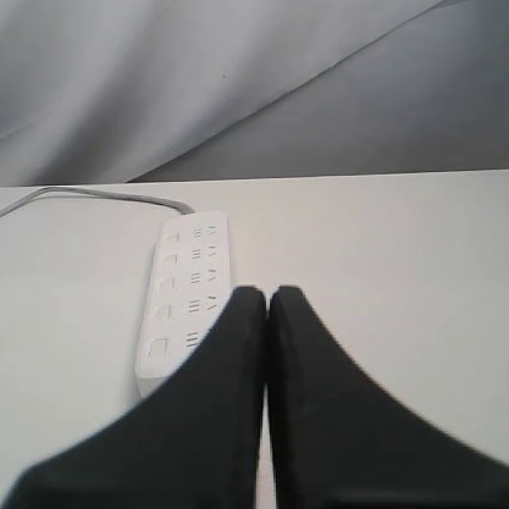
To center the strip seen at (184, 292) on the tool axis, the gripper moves 6 cm to the left and 18 cm down.
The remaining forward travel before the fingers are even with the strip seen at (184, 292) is 34 cm.
